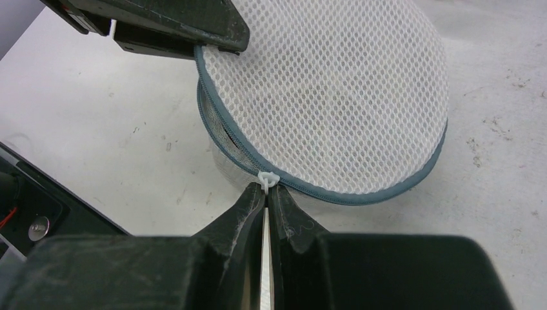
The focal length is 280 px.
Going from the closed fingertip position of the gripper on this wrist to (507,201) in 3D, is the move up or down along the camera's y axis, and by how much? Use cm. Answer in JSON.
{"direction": "down", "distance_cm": 2.2}

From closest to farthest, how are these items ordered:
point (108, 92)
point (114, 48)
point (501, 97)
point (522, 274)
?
point (522, 274) → point (501, 97) → point (108, 92) → point (114, 48)

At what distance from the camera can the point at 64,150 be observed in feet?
1.28

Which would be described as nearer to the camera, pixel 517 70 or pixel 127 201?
pixel 517 70

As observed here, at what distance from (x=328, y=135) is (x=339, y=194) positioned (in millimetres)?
34

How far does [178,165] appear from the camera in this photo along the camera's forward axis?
33.6 cm

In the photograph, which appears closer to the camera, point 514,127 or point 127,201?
point 514,127

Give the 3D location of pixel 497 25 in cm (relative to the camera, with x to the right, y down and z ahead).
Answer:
(24.5, -14.0, 30.0)

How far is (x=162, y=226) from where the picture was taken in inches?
12.34

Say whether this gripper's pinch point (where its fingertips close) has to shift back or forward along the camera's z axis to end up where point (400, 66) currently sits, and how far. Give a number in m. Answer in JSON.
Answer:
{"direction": "forward", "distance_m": 0.028}

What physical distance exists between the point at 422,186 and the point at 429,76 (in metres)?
0.12

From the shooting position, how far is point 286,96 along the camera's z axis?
0.16 metres

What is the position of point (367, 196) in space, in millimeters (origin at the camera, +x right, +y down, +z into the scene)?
(55, 24, 159)

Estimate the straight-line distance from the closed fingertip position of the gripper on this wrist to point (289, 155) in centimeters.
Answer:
2.2

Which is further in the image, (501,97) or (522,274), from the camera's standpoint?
(501,97)

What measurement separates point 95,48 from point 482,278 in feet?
1.83

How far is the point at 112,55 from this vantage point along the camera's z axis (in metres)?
0.44

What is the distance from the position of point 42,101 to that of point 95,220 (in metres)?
0.25

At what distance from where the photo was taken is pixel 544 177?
0.24 m

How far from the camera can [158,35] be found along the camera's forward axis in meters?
0.16

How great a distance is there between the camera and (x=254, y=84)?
0.16 meters

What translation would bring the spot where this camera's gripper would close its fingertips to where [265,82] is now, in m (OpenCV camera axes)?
(0.000, -0.059, 0.009)

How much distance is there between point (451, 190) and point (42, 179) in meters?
0.49

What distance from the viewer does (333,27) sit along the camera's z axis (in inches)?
6.82

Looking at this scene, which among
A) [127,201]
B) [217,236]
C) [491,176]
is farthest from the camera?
[127,201]

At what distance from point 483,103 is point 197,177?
1.017 feet

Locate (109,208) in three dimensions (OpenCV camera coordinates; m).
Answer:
(-0.198, 0.066, 0.339)
